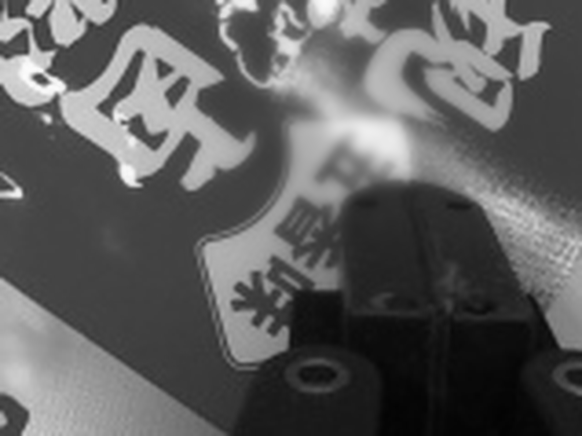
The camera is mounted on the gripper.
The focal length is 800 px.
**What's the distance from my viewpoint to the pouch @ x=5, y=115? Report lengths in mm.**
122 mm.

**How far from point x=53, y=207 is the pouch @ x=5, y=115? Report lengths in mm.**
16 mm.

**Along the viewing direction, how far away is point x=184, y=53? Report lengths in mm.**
124 mm.

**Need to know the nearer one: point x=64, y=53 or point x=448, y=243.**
Point x=448, y=243.

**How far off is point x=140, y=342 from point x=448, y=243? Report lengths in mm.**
50 mm.

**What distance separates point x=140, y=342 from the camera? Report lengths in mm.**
114 mm.

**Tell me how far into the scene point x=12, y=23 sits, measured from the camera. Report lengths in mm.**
126 mm.

